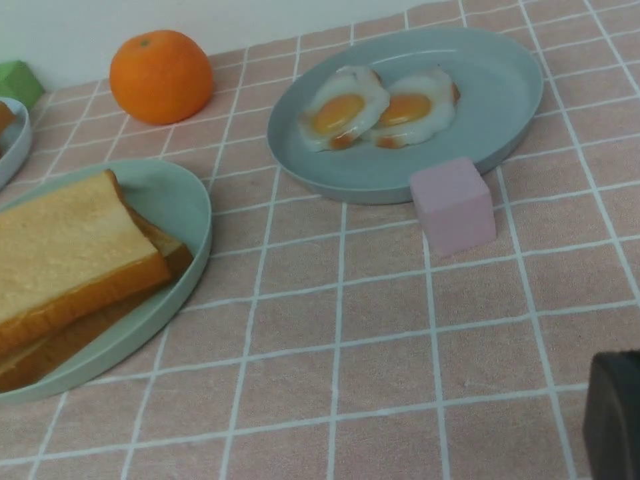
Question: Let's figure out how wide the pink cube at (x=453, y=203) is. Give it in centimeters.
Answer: 3.7 centimeters

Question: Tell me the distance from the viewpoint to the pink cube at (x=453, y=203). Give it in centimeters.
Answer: 29.9 centimeters

